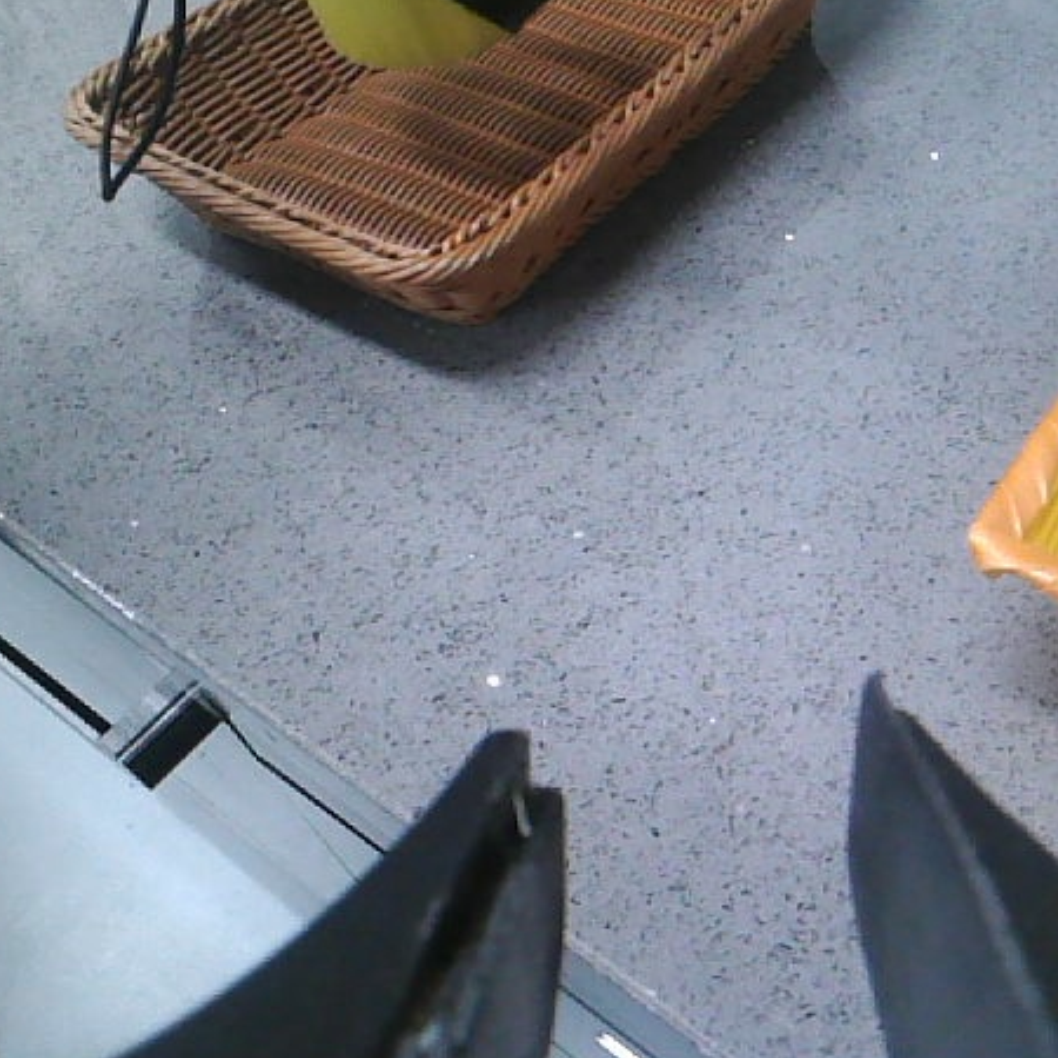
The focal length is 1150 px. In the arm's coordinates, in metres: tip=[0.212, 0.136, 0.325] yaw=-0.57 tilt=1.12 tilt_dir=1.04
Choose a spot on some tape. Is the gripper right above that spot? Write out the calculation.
Tape: pixel (391, 8)
Where the gripper would land: below the picture
Gap right in the picture ≈ -0.122 m
Gap up in the picture ≈ 0.392 m
Picture right, in the arm's axes = (cos(yaw), sin(yaw)) = (cos(-0.57), sin(-0.57)) = (0.842, -0.540)
Picture up, in the arm's axes = (-sin(yaw), cos(yaw)) = (0.540, 0.842)
Move = gap right * picture right + gap up * picture up = -0.122 * (0.842, -0.540) + 0.392 * (0.540, 0.842) = (0.109, 0.396) m
Target = tip + move = (0.212, 0.136) + (0.109, 0.396) = (0.321, 0.532) m
Length of the move = sqrt(0.109^2 + 0.396^2) = 0.411 m
Lined up (within 0.02 m)? 0.411 >= 0.02, so no
